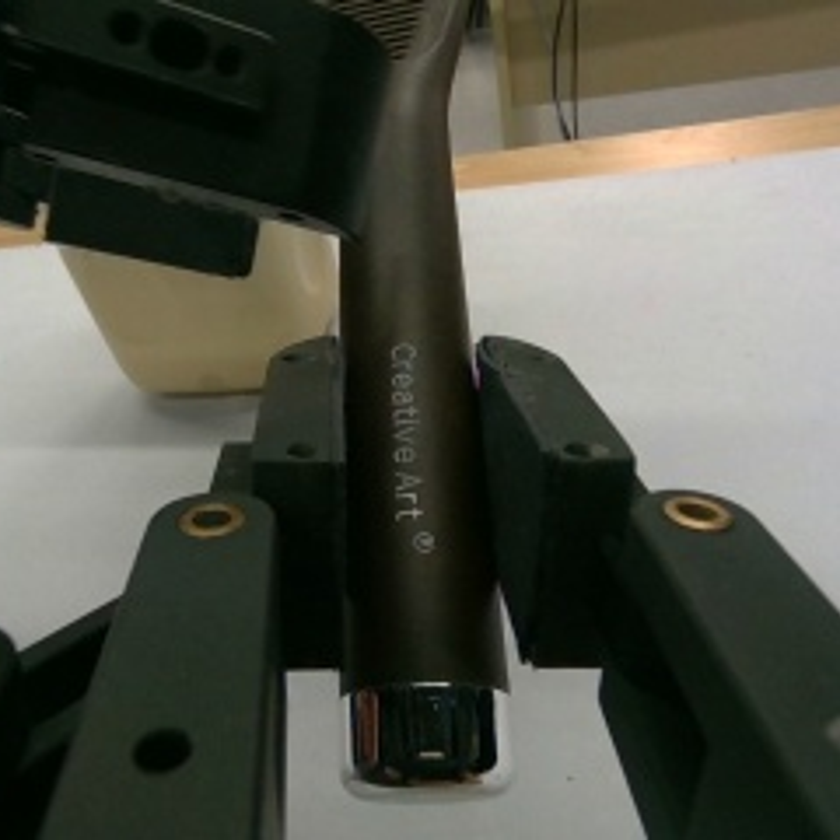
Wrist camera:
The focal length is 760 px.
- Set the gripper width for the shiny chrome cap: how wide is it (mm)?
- 10 millimeters
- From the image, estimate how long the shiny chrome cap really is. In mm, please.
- 16 millimeters
